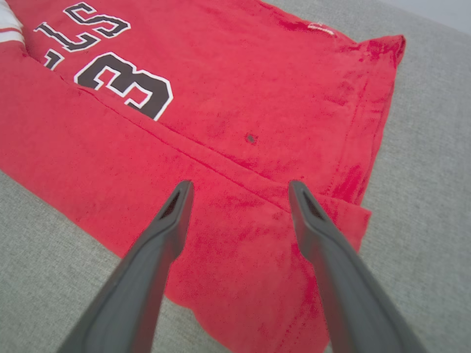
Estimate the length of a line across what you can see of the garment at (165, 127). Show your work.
Physical size ~ 16.1 cm
Endpoints: (86, 230), (221, 57)
Apparent size = sqrt((221 - 86)**2 + (230 - 57)**2) = 219 px
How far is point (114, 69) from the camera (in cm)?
19.0
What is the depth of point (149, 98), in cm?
17.8
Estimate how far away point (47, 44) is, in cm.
20.2
